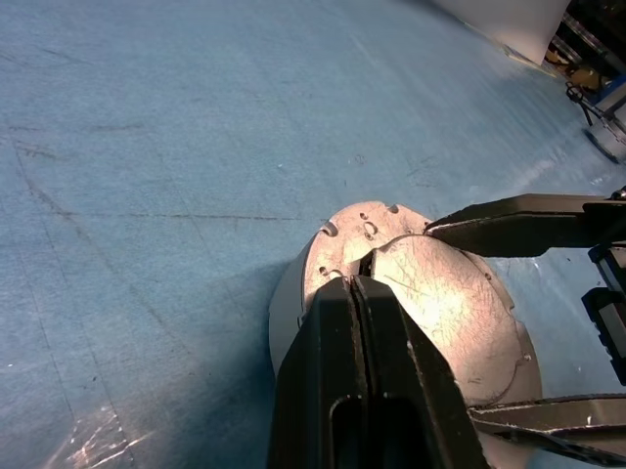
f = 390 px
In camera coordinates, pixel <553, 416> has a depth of 10 centimeters.
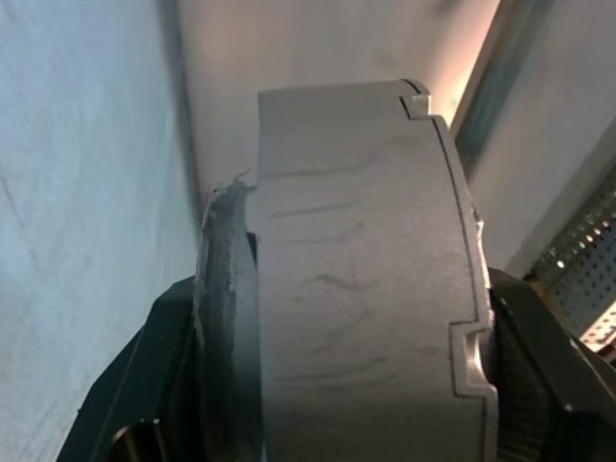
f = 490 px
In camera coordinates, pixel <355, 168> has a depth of 8 centimeters.
